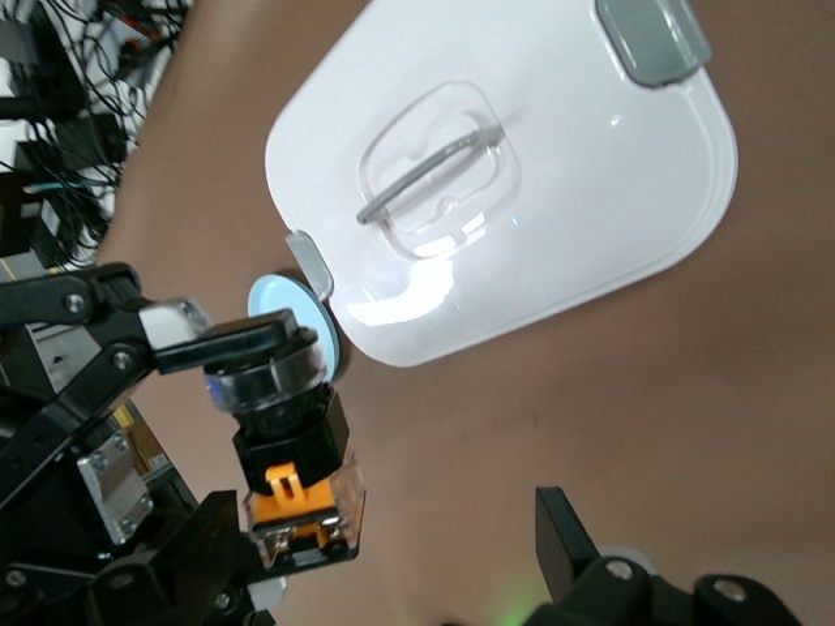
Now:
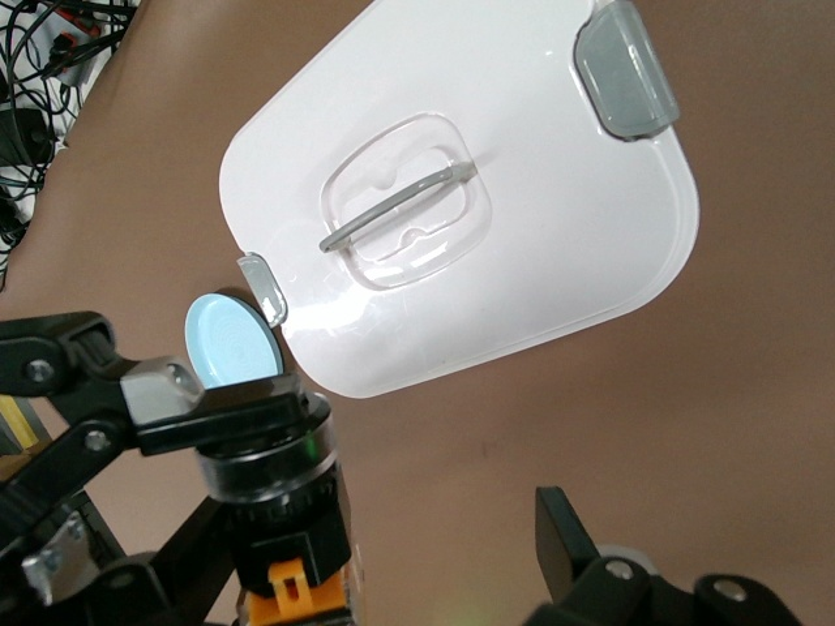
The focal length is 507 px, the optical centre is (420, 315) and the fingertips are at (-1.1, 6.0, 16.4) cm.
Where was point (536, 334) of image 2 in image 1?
[571, 295]
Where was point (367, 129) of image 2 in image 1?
[397, 101]
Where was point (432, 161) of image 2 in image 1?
[460, 126]
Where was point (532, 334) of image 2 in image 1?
[567, 295]
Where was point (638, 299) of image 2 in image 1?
[673, 254]
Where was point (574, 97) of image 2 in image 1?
[598, 46]
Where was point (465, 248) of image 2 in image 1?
[497, 212]
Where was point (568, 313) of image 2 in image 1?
[602, 272]
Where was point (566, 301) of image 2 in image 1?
[599, 260]
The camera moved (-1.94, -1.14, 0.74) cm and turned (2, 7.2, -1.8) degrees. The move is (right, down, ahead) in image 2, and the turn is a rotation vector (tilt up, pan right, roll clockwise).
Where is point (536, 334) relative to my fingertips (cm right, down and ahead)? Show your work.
Match in image 1: (571, 295)
Lens distortion: small
Without the rotation = (571, 295) rotated by (-2, -7.2, 1.8) degrees = (504, 317)
Shift in x = 504 - 536 = -32 px
Pixels from centre = 504 - 420 = 84 px
Depth = (focal length * move right - pixels from centre * move ahead) / shift = (507 * (-1.94) - 84 * 0.74) / (-32) = (-983.58 - 62.16) / (-32) = -1045.74 / (-32) = 32.7 cm
Right of the camera = (x - centre x) * depth / focal length = (536 - 420) * 32.7 / 507 = 7.5 cm
Down from the camera = (y - centre y) * depth / focal length = (334 - 315) * 32.7 / 507 = 1.2 cm
Offset = (right, down, depth) - fingertips = (7.5, 1.2, 32.7) - (-1.1, 6.0, 16.4) = (8.6, -4.8, 16.3) cm
Between the fingers? no
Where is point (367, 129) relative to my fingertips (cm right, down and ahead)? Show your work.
Match in image 1: (397, 101)
Lens distortion: small
Without the rotation = (397, 101) rotated by (-2, -7.2, 1.8) degrees = (340, 117)
Shift in x = 340 - 367 = -27 px
Pixels from centre = 340 - 420 = -80 px
Depth = (focal length * move right - pixels from centre * move ahead) / shift = (507 * (-1.94) - (-80) * 0.74) / (-27) = (-983.58 - (-59.2)) / (-27) = -924.38 / (-27) = 34.2 cm
Right of the camera = (x - centre x) * depth / focal length = (367 - 420) * 34.2 / 507 = -3.6 cm
Down from the camera = (y - centre y) * depth / focal length = (129 - 315) * 34.2 / 507 = -12.5 cm
Offset = (right, down, depth) - fingertips = (-3.6, -12.5, 34.2) - (-1.1, 6.0, 16.4) = (-2.5, -18.5, 17.8) cm
Between the fingers? no
